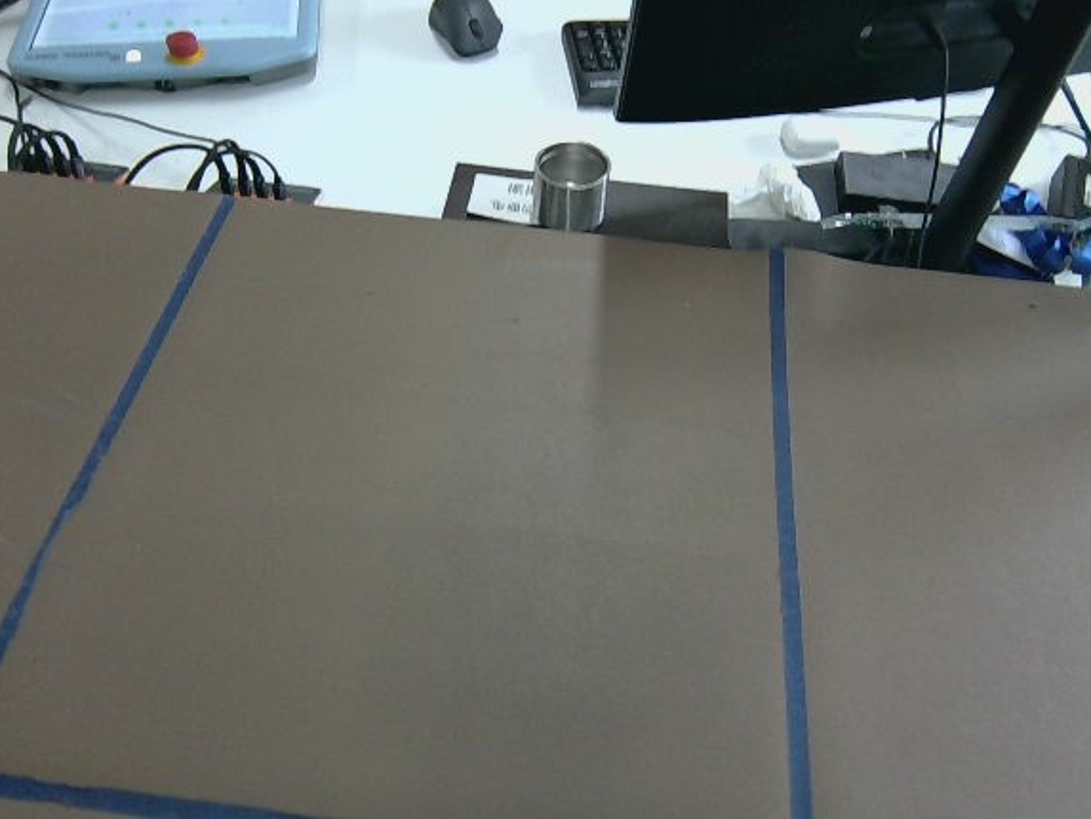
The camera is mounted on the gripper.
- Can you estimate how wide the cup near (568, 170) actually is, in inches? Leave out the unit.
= 2.1
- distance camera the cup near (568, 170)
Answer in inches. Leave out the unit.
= 26.0
